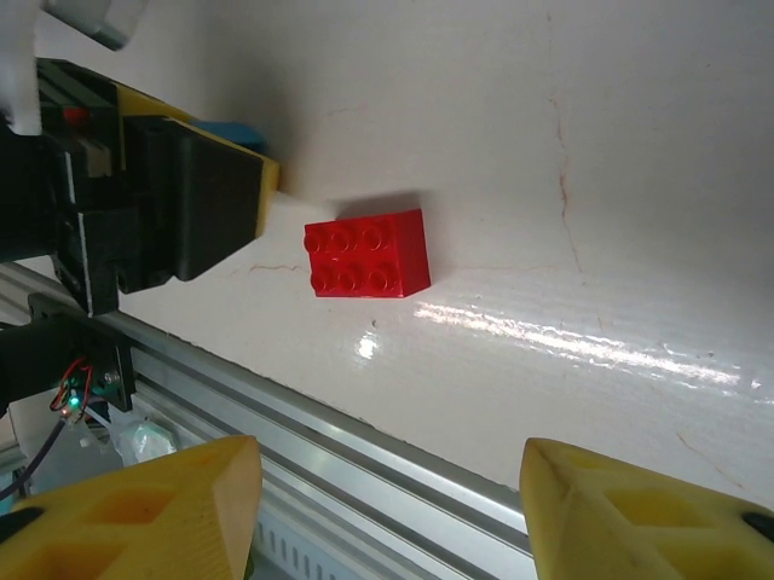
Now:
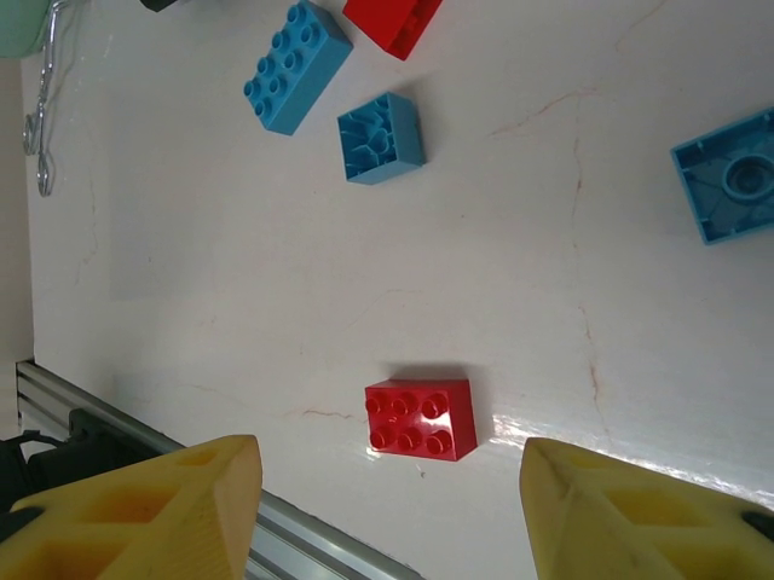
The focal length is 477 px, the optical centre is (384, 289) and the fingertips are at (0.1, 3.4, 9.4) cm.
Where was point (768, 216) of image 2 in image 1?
out of view
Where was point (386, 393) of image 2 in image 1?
[326, 228]
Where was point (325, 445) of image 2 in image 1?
[274, 301]
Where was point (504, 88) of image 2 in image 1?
out of view
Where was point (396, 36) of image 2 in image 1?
out of view
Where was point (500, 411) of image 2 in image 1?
[456, 243]
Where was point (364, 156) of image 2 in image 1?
out of view
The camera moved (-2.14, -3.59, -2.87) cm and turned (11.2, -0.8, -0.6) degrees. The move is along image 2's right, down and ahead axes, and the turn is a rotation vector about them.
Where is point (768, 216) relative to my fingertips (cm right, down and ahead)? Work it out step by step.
Match in image 1: out of view, so can't triangulate
Depth by eye ≈ 13.2 cm
Right of the camera ≈ 10.8 cm
Down from the camera ≈ -2.1 cm
Offset = (right, down, depth) − fingertips = (10.8, -2.1, 13.2) − (0.1, 3.4, 9.4) = (10.7, -5.5, 3.8) cm
Between the fingers? no
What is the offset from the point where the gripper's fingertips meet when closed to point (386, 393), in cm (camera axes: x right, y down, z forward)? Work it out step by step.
Match in image 1: (326, 228)
Lens distortion: small
Without the rotation = (326, 228) rotated by (-11.2, 0.8, 0.6) degrees = (333, 321)
Parallax in y = 321 − 393 = -72 px
Pixels from centre = 321 − 289 = 32 px
Depth = (focal length × move down − pixels from centre × move ahead) ÷ parallax = (477 × (-3.59) − 32 × (-2.87)) ÷ (-72) = (-1712.43 − (-91.84)) ÷ (-72) = -1620.59 ÷ (-72) = 22.5 cm
Right of the camera = (x − centre x) × depth ÷ focal length = (386 − 384) × 22.5 ÷ 477 = 0.1 cm
Down from the camera = (y − centre y) × depth ÷ focal length = (393 − 289) × 22.5 ÷ 477 = 4.9 cm
Offset = (right, down, depth) − fingertips = (0.1, 4.9, 22.5) − (0.1, 3.4, 9.4) = (0.0, 1.5, 13.1) cm
Between the fingers? no
